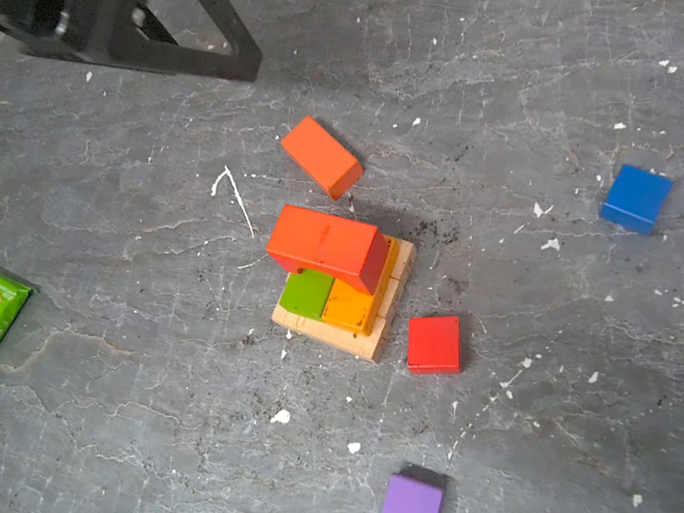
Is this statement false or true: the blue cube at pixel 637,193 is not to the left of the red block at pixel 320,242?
true
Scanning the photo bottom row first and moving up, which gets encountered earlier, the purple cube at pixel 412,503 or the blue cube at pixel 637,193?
the purple cube
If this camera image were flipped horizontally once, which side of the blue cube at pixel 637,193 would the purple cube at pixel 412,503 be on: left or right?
right
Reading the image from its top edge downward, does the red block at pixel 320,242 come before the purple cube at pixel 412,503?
yes
